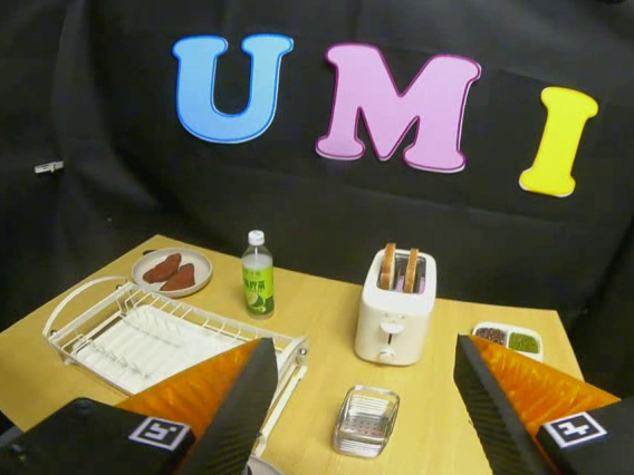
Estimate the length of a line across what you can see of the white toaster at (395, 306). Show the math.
Physical span: about 11.2 cm
Edges: (361, 302), (431, 312)
Span in pixels = sqrt((431 - 361)^2 + (312 - 302)^2) = 71 px
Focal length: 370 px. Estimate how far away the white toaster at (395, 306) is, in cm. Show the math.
Distance from the camera = focal length * physical span / span in pixels = 370 * 11.2 / 71 = 58.4 cm
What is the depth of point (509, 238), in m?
0.881
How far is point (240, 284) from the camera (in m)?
0.797
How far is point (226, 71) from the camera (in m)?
0.816
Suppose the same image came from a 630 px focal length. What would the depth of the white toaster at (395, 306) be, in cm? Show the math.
Distance from the camera = focal length * physical span / span in pixels = 630 * 11.2 / 71 = 99.4 cm
